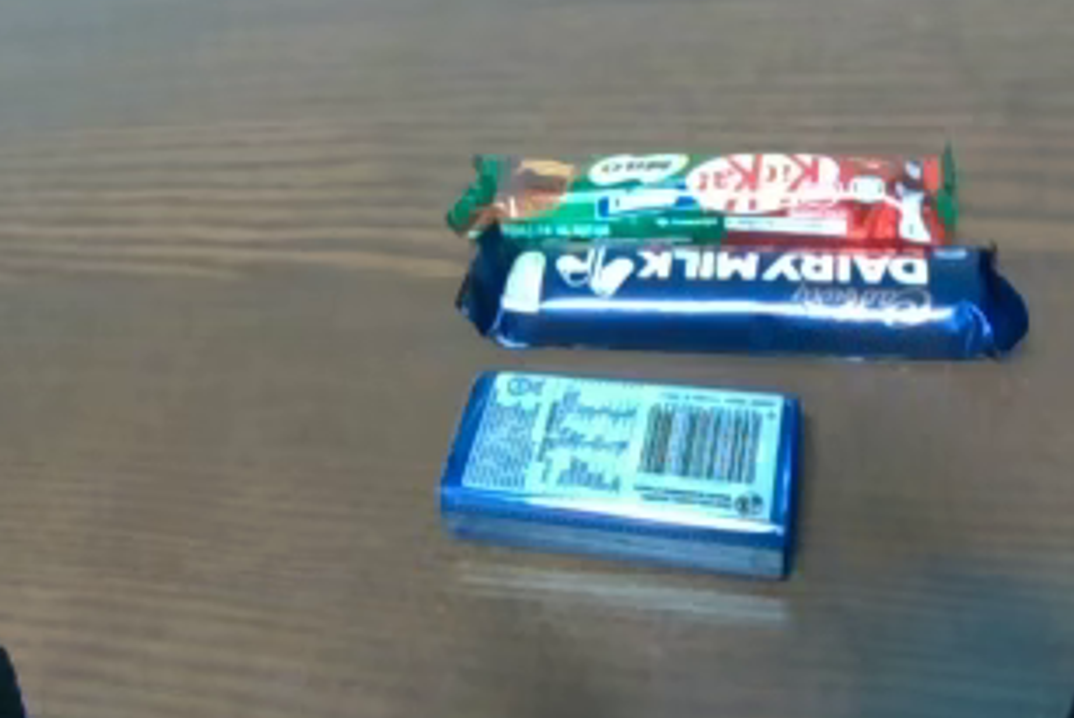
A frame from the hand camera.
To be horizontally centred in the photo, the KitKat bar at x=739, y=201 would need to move left.
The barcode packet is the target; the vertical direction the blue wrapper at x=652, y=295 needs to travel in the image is down.
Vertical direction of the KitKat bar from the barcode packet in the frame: up
